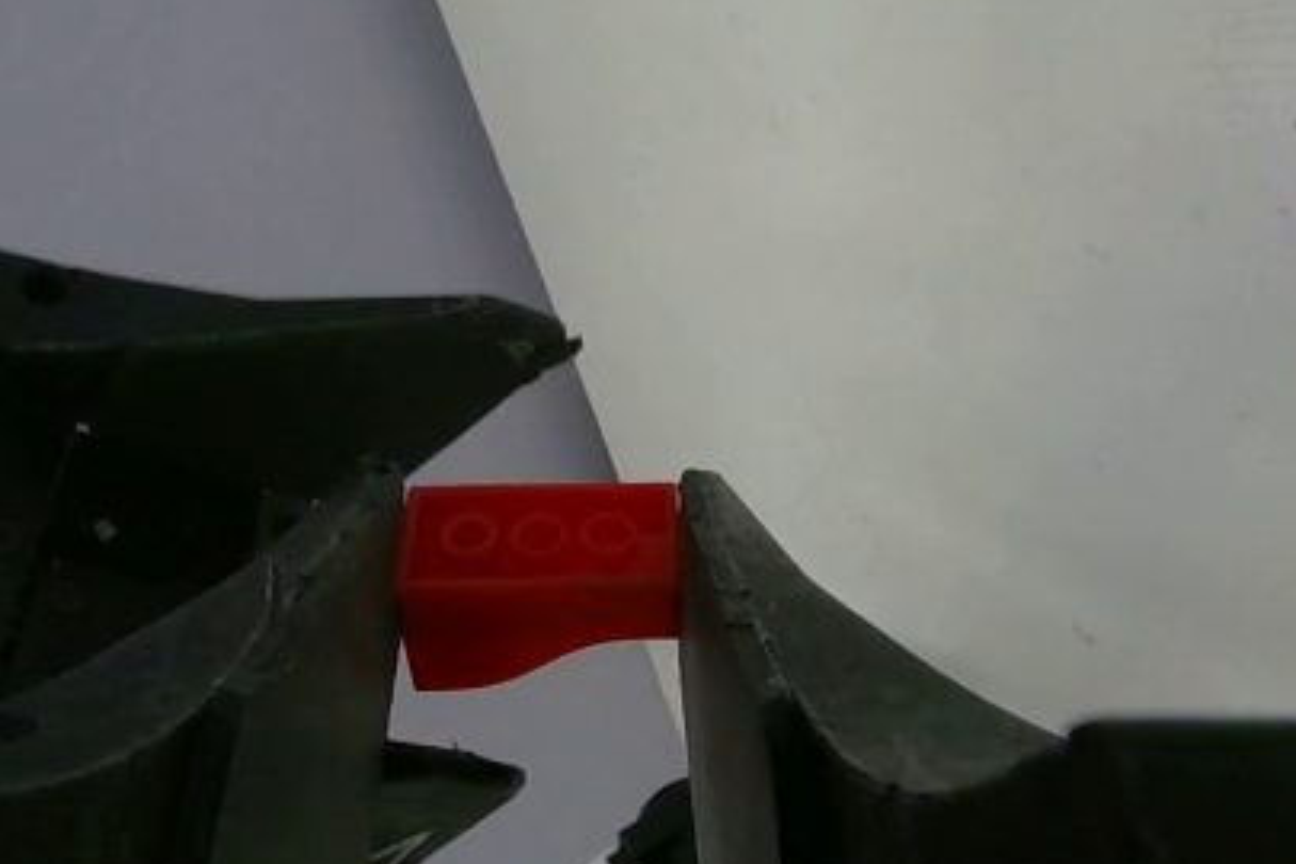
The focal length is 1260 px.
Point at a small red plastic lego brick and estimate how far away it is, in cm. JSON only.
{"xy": [520, 577], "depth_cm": 13.7}
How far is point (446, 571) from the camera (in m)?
0.137
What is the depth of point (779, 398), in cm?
55.6
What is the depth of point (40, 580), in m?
0.193
